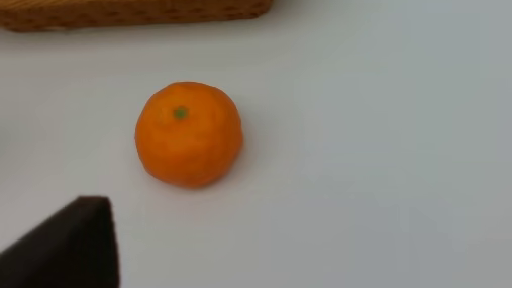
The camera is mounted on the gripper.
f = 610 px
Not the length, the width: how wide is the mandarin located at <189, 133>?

0.073m.

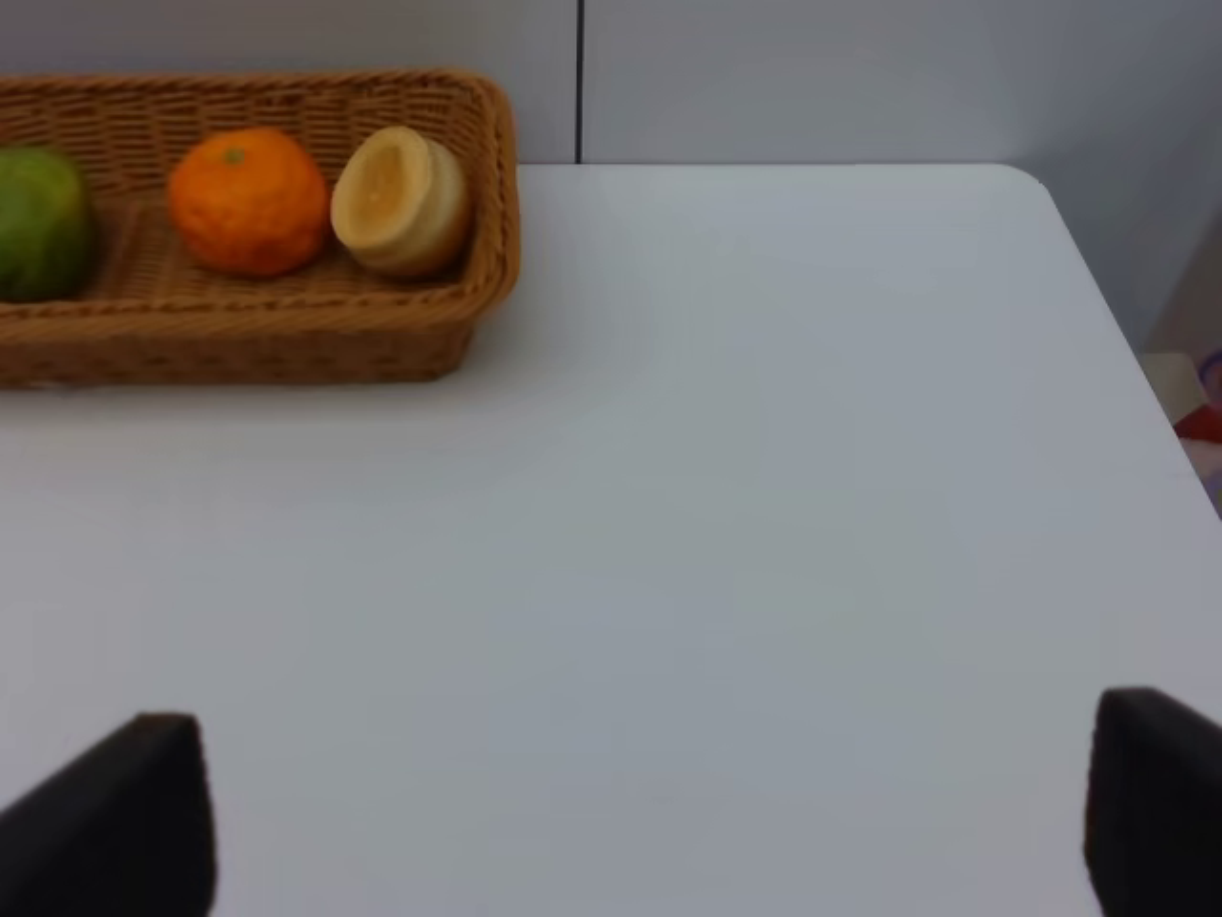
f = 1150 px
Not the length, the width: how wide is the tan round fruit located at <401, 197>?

0.070m.

